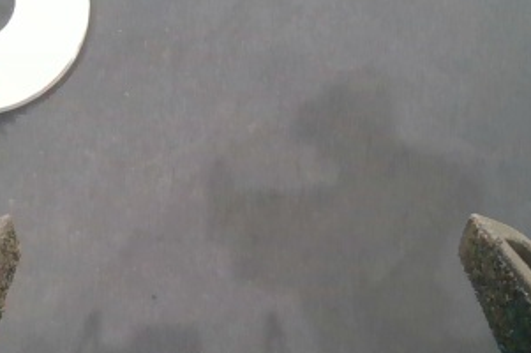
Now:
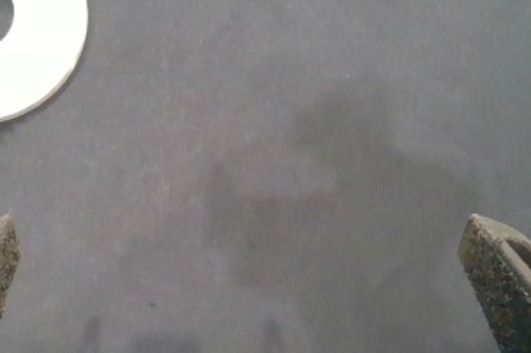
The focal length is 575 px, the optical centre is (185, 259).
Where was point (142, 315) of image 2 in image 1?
[143, 307]
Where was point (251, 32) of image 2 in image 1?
[254, 22]
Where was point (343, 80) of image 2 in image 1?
[347, 71]
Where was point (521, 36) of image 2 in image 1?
[527, 27]
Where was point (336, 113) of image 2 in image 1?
[339, 105]
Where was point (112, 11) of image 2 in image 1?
[114, 0]
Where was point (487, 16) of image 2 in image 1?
[494, 7]
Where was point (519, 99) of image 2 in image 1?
[525, 92]
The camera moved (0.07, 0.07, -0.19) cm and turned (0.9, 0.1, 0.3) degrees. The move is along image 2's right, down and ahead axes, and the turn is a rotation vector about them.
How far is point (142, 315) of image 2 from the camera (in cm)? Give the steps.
Same point in image 1: (143, 307)
Lens distortion: small
Corrected for the turn = (143, 307) rotated by (-0.9, -0.1, -0.3) degrees = (142, 316)
Parallax in y = 316 - 315 = 1 px, too small to triangulate
Estimated depth ≈ 34.5 cm
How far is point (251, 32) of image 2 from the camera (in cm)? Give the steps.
Same point in image 1: (254, 22)
Lens distortion: small
Corrected for the turn = (254, 22) rotated by (-0.9, -0.1, -0.3) degrees = (251, 32)
Parallax in x = 251 - 251 = 0 px, too small to triangulate
Estimated depth ≈ 36.5 cm
